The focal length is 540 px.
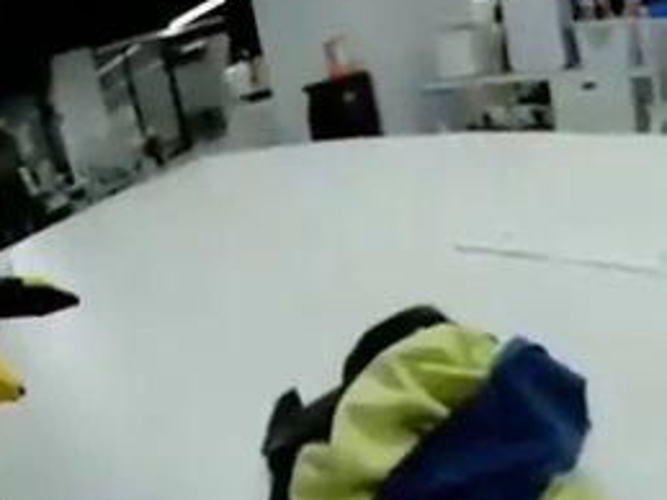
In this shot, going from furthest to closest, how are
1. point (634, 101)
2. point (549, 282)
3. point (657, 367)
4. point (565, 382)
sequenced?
point (634, 101) → point (549, 282) → point (657, 367) → point (565, 382)

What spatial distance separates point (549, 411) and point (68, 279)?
3.219 feet

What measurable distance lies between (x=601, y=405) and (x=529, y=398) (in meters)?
0.09

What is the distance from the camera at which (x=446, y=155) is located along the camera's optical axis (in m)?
1.02

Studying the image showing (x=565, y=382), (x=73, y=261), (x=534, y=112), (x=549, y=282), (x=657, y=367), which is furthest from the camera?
(x=534, y=112)

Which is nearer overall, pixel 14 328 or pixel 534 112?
pixel 14 328

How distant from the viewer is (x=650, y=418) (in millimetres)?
295

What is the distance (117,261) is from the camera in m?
1.01

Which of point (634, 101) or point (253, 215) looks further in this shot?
point (634, 101)

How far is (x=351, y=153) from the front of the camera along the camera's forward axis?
128.2cm

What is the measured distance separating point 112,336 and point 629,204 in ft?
2.23

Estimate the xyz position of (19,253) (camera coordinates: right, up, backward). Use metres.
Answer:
(-0.958, 0.007, -1.466)

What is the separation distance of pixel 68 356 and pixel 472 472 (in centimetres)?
58.8

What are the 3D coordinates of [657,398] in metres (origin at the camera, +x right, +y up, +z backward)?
(0.214, -0.098, -0.309)

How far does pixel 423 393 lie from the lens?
0.979 ft

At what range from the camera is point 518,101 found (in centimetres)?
300.0

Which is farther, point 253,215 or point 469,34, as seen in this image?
point 469,34

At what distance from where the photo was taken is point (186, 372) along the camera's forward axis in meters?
0.54

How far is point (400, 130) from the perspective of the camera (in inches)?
123.48

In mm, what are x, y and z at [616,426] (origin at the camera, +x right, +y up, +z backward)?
(178, -112, -302)

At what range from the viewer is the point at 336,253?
0.70 meters

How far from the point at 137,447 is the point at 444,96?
9.719 feet

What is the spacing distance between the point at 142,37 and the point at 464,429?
566.9 cm
